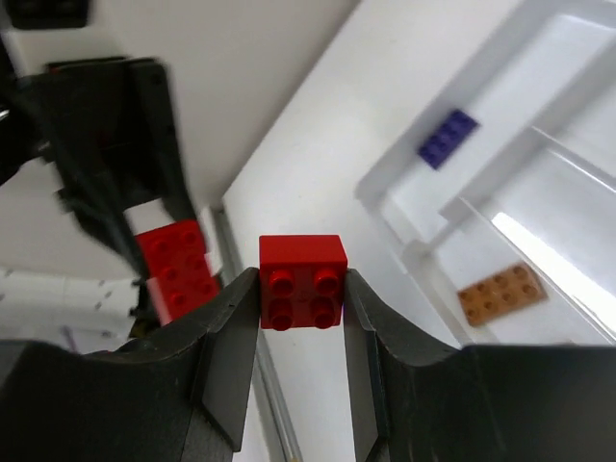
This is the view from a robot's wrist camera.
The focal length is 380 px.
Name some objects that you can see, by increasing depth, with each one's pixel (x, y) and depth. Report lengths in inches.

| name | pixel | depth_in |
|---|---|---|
| brown toy brick | [518, 287] | 11.7 |
| white plastic tray | [535, 184] | 12.7 |
| dark blue toy brick | [458, 125] | 15.5 |

